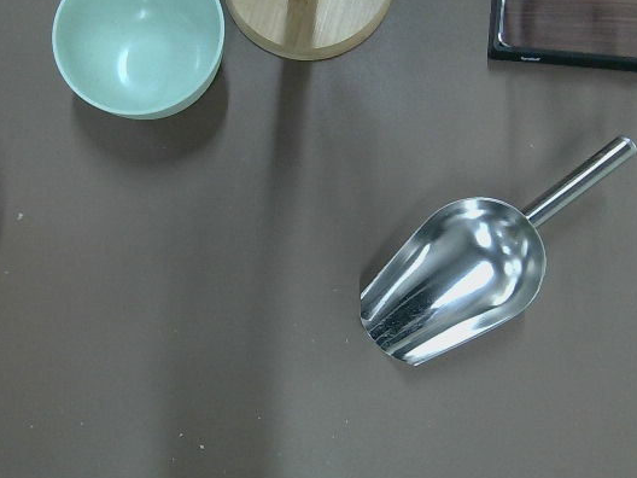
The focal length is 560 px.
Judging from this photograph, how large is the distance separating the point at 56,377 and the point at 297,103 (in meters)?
0.304

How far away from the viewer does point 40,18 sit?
495 millimetres

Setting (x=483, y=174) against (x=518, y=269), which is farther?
(x=483, y=174)

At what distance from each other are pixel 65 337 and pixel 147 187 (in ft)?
0.464

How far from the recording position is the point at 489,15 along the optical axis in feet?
1.618

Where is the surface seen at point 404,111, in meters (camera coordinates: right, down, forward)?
(0.073, -0.108, 0.481)

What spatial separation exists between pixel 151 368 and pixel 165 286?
2.67 inches

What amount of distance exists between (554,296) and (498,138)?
13.9 cm

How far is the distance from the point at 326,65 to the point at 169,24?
13.8 centimetres

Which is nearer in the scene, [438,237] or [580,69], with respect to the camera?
[438,237]

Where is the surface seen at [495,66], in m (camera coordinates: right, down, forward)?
(0.151, -0.147, 0.486)

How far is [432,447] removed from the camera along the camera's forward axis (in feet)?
1.442

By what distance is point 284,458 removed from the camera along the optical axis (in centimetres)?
43.9

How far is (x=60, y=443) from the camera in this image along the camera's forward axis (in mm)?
441

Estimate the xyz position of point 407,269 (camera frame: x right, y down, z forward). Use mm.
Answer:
(69, 24, 433)

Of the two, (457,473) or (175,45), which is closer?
(457,473)

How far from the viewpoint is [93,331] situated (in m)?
0.454

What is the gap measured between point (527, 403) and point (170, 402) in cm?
28.6

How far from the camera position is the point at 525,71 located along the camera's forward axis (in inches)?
19.11

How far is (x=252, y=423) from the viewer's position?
1.453 ft

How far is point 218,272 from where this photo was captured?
1.513 ft
